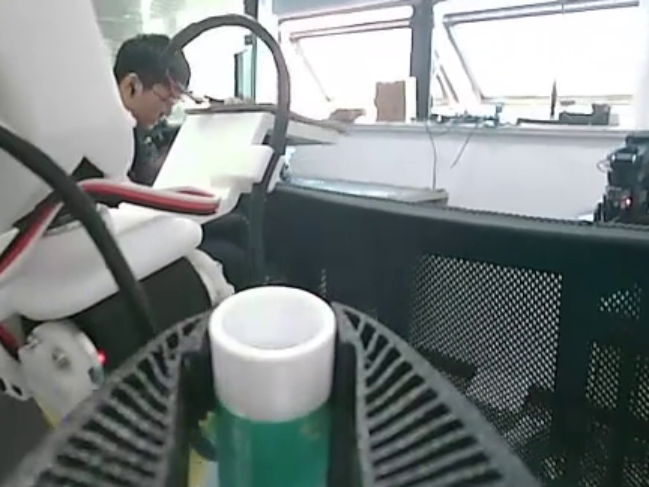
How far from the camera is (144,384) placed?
10.3 cm

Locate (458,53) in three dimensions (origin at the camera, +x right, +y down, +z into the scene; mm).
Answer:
(588, -831, 2954)

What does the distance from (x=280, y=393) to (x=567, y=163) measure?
2.734 metres

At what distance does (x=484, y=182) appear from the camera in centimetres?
292.5

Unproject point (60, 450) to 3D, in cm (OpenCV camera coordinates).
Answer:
(-3.4, 2.7, 8.9)

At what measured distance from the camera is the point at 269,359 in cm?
11.0

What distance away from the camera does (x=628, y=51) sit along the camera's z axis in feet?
8.126

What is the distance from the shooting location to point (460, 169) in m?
3.000

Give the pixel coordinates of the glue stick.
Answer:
(272, 483)

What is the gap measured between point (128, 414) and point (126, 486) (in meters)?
0.014

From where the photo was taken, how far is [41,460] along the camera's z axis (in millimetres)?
87

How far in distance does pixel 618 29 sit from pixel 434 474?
275.0 cm

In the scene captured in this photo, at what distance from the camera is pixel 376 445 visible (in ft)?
0.302

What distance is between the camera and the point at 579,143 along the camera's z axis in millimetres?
2612
